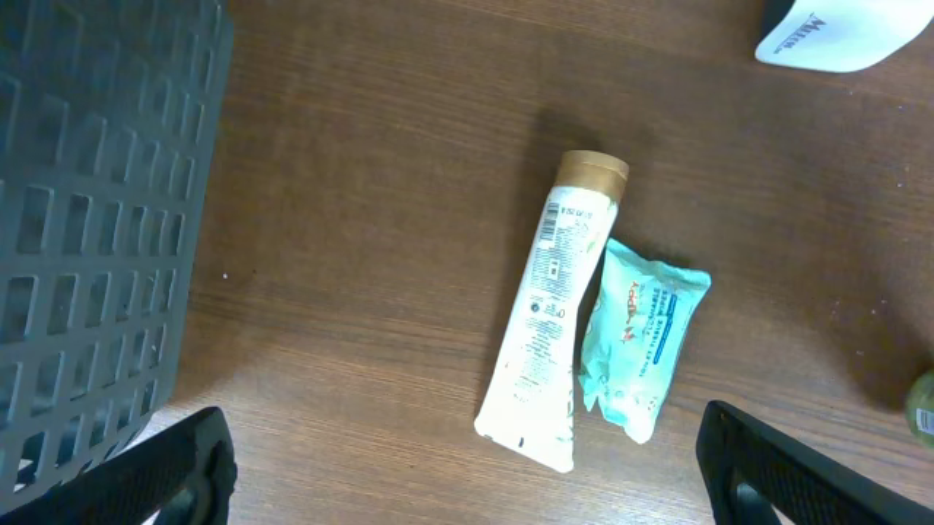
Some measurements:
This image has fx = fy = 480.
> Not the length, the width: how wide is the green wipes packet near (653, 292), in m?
roughly 0.063 m
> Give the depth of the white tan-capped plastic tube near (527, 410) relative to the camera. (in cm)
roughly 32.4 cm
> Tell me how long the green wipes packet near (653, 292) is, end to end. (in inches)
roughly 4.6 in
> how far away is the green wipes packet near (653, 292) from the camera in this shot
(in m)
roughly 0.320 m
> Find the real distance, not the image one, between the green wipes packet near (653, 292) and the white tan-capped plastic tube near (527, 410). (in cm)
roughly 11.7 cm
